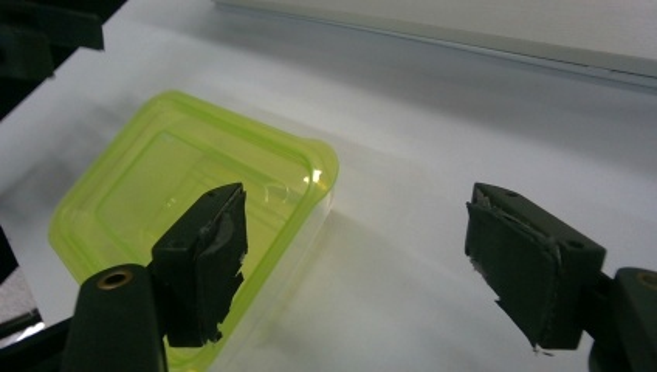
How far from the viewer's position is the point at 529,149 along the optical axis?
0.166 m

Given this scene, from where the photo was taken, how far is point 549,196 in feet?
0.502

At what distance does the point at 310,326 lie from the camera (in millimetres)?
166

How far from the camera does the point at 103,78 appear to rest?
36.2 cm

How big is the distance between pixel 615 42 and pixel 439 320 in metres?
0.153

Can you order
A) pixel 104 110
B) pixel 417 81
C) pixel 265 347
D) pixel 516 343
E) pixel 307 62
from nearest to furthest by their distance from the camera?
1. pixel 516 343
2. pixel 265 347
3. pixel 417 81
4. pixel 307 62
5. pixel 104 110

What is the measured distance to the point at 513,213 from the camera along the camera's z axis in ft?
0.262

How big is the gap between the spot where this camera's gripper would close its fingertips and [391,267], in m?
0.066

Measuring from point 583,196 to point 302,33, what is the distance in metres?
0.222

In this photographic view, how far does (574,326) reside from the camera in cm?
6.8

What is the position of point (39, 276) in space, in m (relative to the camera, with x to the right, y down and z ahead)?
(-0.216, 0.068, 0.251)

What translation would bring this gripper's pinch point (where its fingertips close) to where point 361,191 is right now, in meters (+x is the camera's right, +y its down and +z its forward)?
(0.010, -0.003, 0.077)

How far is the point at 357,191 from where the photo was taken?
19.1cm

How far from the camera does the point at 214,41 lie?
1.031ft

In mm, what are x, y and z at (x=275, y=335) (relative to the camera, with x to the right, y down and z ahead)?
(-27, 76, 170)

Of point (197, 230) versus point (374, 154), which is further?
point (374, 154)

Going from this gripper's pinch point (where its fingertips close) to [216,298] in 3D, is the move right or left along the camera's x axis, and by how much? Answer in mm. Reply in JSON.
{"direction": "left", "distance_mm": 33}

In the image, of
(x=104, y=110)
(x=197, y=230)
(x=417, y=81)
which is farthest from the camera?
(x=104, y=110)

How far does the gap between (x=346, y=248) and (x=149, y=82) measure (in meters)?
0.267

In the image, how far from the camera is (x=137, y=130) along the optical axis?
215 mm

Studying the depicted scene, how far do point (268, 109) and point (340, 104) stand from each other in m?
0.056

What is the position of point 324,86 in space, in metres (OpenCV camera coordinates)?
(-0.002, -0.070, 0.237)

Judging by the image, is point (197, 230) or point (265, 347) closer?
point (197, 230)

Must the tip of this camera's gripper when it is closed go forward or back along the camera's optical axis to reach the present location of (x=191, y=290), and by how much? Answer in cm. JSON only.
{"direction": "back", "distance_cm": 4.5}

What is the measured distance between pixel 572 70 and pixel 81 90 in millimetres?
445

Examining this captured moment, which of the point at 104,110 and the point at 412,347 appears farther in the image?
the point at 104,110

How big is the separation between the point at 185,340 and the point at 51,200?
30.7 cm
